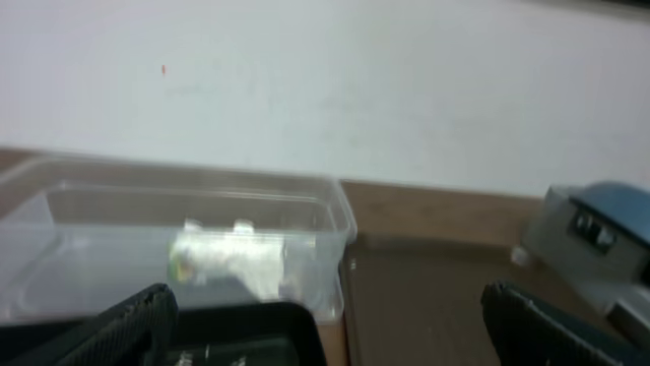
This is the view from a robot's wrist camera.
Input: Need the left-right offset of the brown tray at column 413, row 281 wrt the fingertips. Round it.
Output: 11 centimeters to the right, more or less.
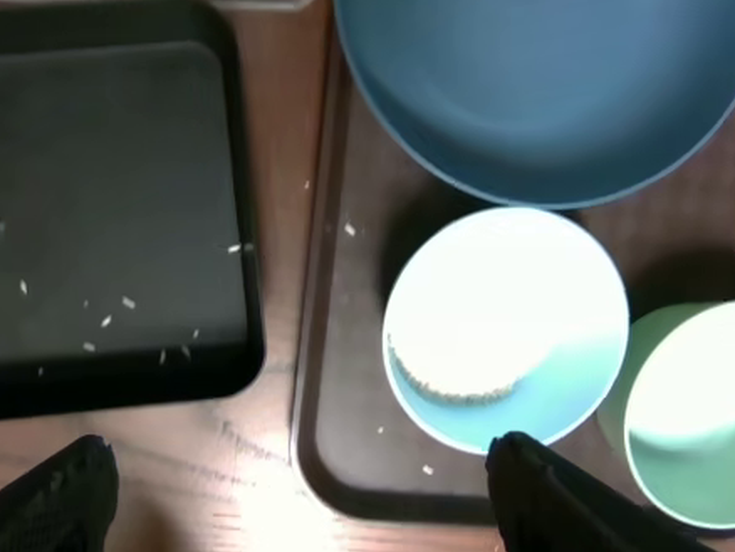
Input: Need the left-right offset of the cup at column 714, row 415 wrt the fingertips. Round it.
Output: 24 centimeters to the right, more or less.
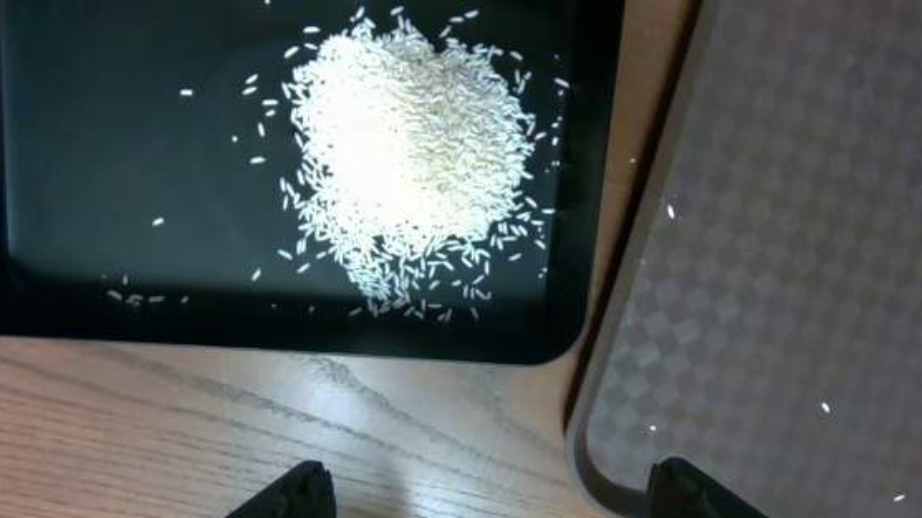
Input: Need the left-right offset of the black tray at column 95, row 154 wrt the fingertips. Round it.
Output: 17 centimeters to the left, more or less.
